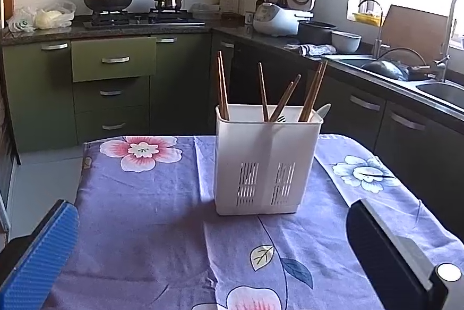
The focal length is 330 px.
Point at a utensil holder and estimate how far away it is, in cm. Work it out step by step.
Position in the image: (265, 161)
Endpoints: (215, 159), (312, 161)
Apparent span = √((312 - 215)² + (161 - 159)²) = 97 px
Real span ≈ 13.8 cm
Depth = focal length × real span / apparent span = 330 × 13.8 / 97 = 46.9 cm
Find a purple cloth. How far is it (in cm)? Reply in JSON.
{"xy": [162, 276], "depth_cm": 35.7}
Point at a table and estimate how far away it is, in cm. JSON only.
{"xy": [162, 244], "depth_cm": 40.9}
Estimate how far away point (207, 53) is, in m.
2.041
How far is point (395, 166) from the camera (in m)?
0.929
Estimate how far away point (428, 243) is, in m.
0.401
